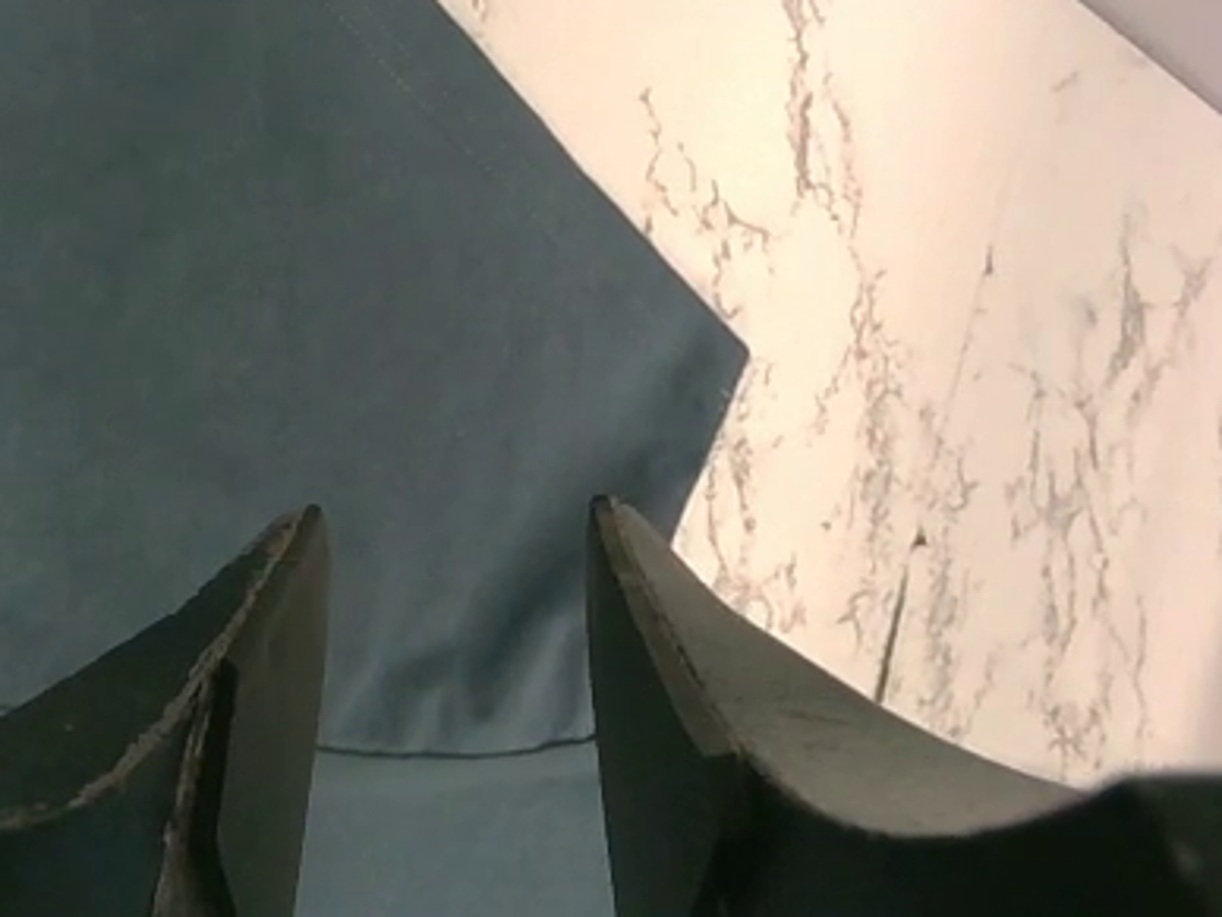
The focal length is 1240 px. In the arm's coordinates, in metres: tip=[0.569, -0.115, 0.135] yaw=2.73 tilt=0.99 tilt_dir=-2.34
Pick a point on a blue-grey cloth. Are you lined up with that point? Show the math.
Blue-grey cloth: pixel (155, 237)
Spot straight below the gripper: (185, 489)
Gap right in the picture: about -0.008 m
Gap up in the picture: about 0.050 m
Picture right, in the arm's axes = (cos(yaw), sin(yaw)) = (cos(2.73), sin(2.73)) = (-0.916, 0.400)
Picture up, in the arm's axes = (-sin(yaw), cos(yaw)) = (-0.400, -0.916)
Move = gap right * picture right + gap up * picture up = -0.008 * (-0.916, 0.400) + 0.050 * (-0.400, -0.916) = (-0.013, -0.049) m
New position = tip + move = (0.569, -0.115) + (-0.013, -0.049) = (0.556, -0.164) m
Distance to move = sqrt((-0.013)^2 + (-0.049)^2) = 0.051 m
Lined up (within 0.02 m)? 0.051 >= 0.02, so no
